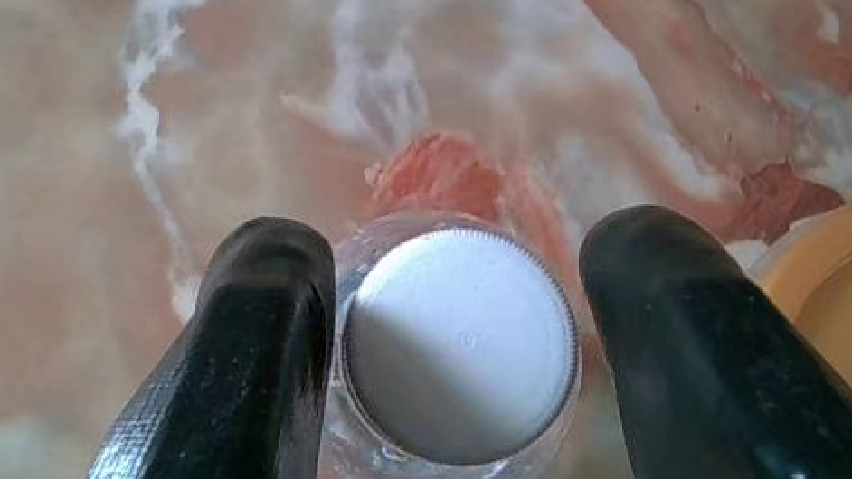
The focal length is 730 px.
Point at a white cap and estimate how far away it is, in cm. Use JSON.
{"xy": [460, 358], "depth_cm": 9.3}
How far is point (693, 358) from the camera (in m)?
0.07
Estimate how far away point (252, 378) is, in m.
0.07
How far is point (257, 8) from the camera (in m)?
0.25
